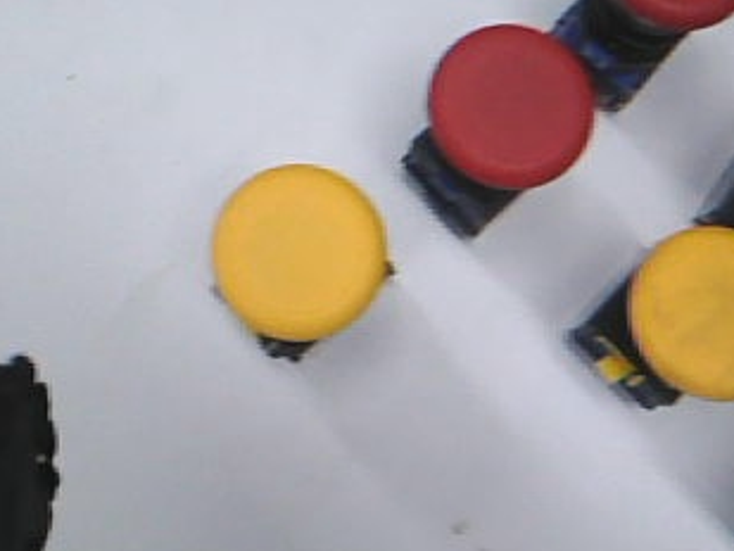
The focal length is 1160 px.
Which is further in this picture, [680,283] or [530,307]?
[530,307]

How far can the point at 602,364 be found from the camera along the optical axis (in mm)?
289

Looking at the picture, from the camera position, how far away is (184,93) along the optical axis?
332mm

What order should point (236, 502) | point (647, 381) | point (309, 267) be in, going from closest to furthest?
point (309, 267) < point (647, 381) < point (236, 502)

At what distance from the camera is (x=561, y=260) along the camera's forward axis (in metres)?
0.327

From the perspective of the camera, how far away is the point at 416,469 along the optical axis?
32.0cm

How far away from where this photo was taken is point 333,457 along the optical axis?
32.0 cm

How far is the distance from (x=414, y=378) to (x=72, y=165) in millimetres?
112

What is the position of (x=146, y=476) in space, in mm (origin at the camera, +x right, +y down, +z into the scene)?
(-58, 52, 319)

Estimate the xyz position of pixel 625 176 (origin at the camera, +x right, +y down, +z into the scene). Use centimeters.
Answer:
(7.5, -2.8, 33.0)

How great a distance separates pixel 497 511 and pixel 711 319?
95 mm

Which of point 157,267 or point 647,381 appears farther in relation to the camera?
point 157,267

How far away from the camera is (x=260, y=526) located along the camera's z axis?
12.52 inches

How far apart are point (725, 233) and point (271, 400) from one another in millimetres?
132

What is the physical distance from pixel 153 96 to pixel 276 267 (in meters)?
0.103

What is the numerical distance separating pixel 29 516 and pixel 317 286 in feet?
0.478

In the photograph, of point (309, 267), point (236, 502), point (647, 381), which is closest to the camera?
point (309, 267)

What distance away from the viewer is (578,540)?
0.318 meters

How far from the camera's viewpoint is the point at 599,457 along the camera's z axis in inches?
12.64

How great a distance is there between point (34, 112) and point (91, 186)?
0.026 meters

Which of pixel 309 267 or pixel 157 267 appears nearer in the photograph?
pixel 309 267

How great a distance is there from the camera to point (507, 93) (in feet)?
0.843

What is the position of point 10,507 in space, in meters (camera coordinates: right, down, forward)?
(-0.030, 0.019, 0.103)
